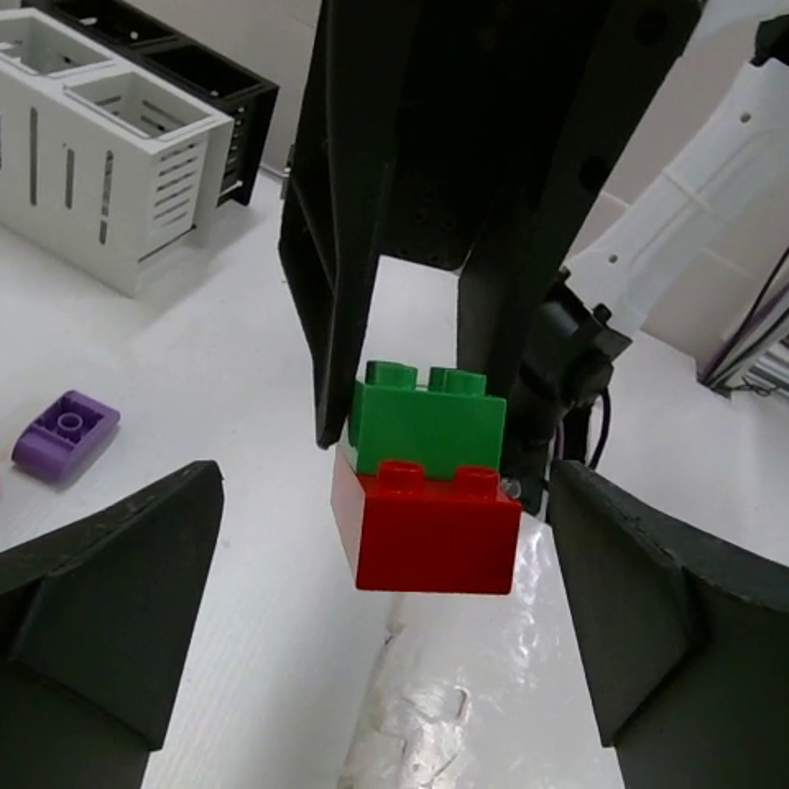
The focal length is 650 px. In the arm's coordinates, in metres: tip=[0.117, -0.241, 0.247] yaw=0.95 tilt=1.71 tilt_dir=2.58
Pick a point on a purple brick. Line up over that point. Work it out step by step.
Purple brick: at (74, 428)
Going straight down, the gripper lands at: (380, 473)
Gap right in the image ≈ -0.124 m
Gap up in the image ≈ 0.185 m
Image right, in the arm's axes = (cos(yaw), sin(yaw)) = (cos(0.95), sin(0.95)) = (0.582, 0.813)
Image up, in the arm's axes = (-sin(yaw), cos(yaw)) = (-0.813, 0.582)
Move = gap right * image right + gap up * image up = -0.124 * (0.582, 0.813) + 0.185 * (-0.813, 0.582) = (-0.223, 0.007) m
Target = tip + move = (0.117, -0.241) + (-0.223, 0.007) = (-0.106, -0.234) m
Distance to move = sqrt((-0.223)^2 + 0.007^2) = 0.223 m
Lined up to begin with (within 0.02 m)? 0.223 >= 0.02, so no
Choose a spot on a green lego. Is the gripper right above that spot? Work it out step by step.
Green lego: at (442, 426)
Going straight down, the gripper lands at: (380, 473)
Gap right in the image ≈ 0.007 m
Gap up in the image ≈ 0.002 m
Image right, in the arm's axes = (cos(yaw), sin(yaw)) = (cos(0.95), sin(0.95)) = (0.582, 0.813)
Image up, in the arm's axes = (-sin(yaw), cos(yaw)) = (-0.813, 0.582)
Move = gap right * image right + gap up * image up = 0.007 * (0.582, 0.813) + 0.002 * (-0.813, 0.582) = (0.002, 0.007) m
Target = tip + move = (0.117, -0.241) + (0.002, 0.007) = (0.119, -0.234) m
Distance to move = sqrt(0.002^2 + 0.007^2) = 0.007 m
Lined up (within 0.02 m)? 0.007 < 0.02, so yes
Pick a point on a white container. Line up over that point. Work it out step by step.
White container: at (63, 140)
Going straight down, the gripper lands at: (380, 473)
Gap right in the image ≈ -0.200 m
Gap up in the image ≈ 0.359 m
Image right, in the arm's axes = (cos(yaw), sin(yaw)) = (cos(0.95), sin(0.95)) = (0.582, 0.813)
Image up, in the arm's axes = (-sin(yaw), cos(yaw)) = (-0.813, 0.582)
Move = gap right * image right + gap up * image up = -0.200 * (0.582, 0.813) + 0.359 * (-0.813, 0.582) = (-0.408, 0.046) m
Target = tip + move = (0.117, -0.241) + (-0.408, 0.046) = (-0.291, -0.195) m
Distance to move = sqrt((-0.408)^2 + 0.046^2) = 0.411 m
Lined up to begin with (within 0.02 m)? 0.411 >= 0.02, so no
